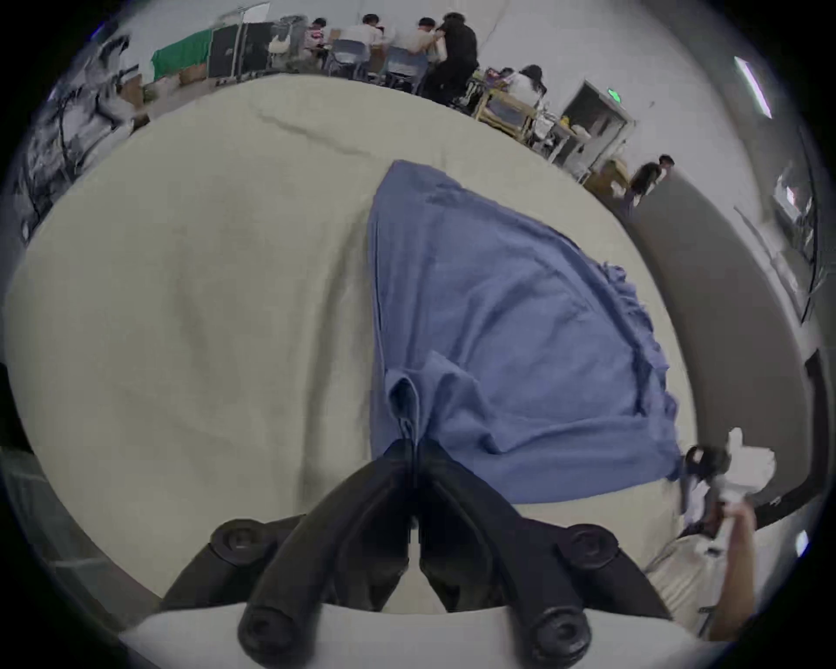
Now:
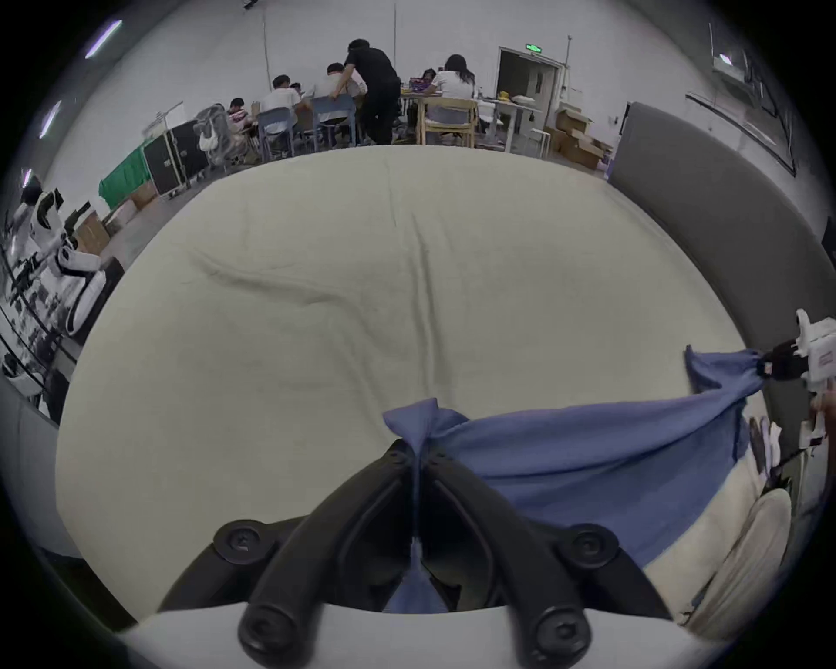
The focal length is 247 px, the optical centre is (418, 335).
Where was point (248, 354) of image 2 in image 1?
[278, 163]
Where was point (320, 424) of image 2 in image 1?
[318, 211]
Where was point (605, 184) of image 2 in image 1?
[616, 221]
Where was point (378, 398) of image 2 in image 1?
[373, 213]
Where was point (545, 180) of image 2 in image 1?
[563, 186]
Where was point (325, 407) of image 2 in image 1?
[328, 204]
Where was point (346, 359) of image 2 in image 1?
[359, 187]
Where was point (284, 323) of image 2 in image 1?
[317, 157]
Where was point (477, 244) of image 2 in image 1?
[486, 182]
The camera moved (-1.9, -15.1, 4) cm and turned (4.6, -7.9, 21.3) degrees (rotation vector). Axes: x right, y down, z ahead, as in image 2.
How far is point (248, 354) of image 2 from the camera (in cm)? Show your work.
Match in image 1: (278, 163)
Lens distortion: too large to triangulate
Depth ≈ 24.1 cm
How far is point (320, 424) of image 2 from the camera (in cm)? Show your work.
Match in image 1: (318, 211)
Lens distortion: too large to triangulate
Depth ≈ 20.4 cm
